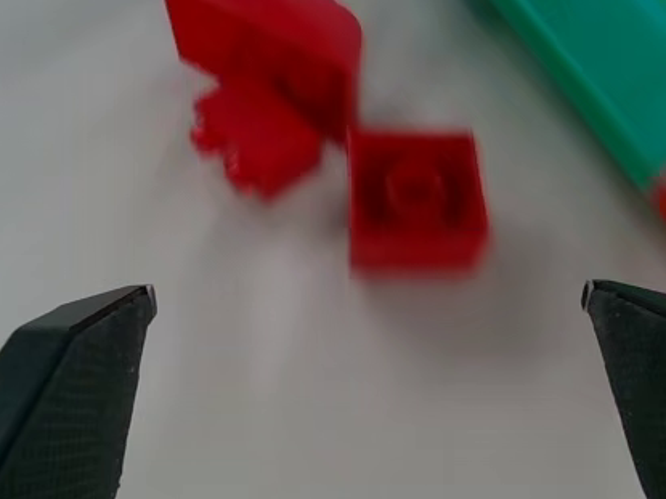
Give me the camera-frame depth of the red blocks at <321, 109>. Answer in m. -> 0.177m
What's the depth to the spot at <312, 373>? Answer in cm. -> 16.2cm
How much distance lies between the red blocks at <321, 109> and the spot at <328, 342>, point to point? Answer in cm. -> 6.4cm
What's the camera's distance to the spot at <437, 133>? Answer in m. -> 0.160m
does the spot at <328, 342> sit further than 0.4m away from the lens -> no
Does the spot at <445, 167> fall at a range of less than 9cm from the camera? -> no
